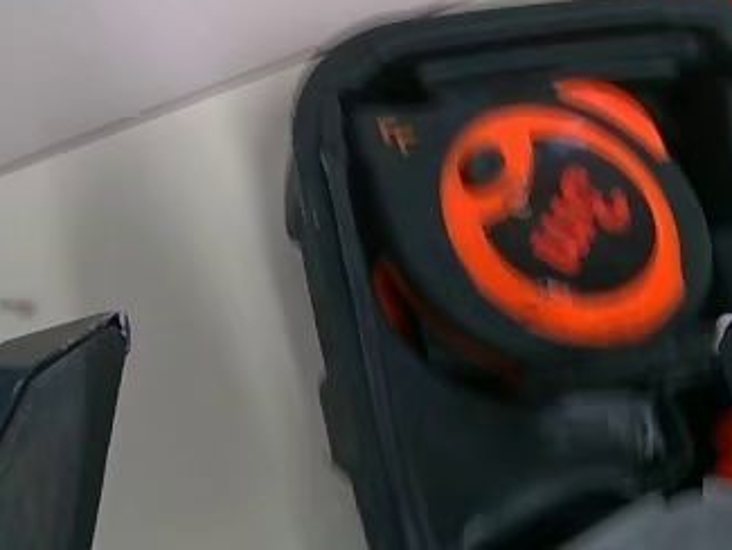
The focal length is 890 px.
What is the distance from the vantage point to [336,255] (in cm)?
13.0

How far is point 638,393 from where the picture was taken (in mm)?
128

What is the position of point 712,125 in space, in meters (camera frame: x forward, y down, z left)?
(0.158, -0.026, -0.061)

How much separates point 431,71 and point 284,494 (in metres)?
0.071

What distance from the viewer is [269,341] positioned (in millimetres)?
148

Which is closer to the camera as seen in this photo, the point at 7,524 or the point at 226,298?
the point at 7,524

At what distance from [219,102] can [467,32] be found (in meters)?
0.049

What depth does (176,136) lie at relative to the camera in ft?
0.530

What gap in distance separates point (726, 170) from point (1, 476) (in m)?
0.131

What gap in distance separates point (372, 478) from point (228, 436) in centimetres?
2.8

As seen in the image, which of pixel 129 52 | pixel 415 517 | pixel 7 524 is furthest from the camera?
pixel 129 52

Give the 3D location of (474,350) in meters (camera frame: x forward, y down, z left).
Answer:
(0.125, 0.011, -0.015)

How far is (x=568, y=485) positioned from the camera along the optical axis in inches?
4.84

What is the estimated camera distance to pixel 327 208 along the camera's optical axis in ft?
0.434

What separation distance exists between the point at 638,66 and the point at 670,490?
75 mm

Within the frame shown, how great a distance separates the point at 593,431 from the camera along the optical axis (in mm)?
127

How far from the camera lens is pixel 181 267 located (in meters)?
0.150

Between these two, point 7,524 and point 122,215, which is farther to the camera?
point 122,215

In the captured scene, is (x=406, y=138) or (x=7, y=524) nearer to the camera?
(x=7, y=524)

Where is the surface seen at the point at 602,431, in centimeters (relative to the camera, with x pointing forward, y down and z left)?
(12.7, 2.2, -3.4)

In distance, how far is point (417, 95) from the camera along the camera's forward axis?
0.144 meters

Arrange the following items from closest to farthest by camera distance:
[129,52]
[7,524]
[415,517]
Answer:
[7,524]
[415,517]
[129,52]

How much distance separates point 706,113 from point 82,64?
11.3 cm
